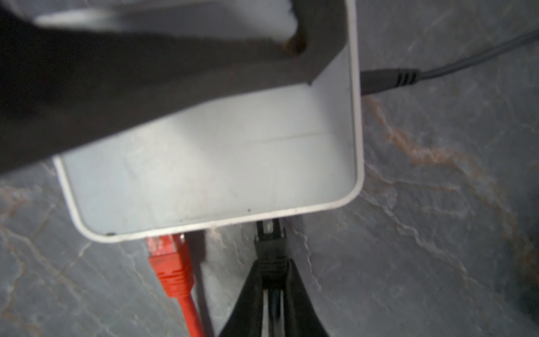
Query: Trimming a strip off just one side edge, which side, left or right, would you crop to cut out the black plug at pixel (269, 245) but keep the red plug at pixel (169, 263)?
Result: Right
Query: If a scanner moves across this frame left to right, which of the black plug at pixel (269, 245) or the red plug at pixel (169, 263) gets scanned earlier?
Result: The red plug
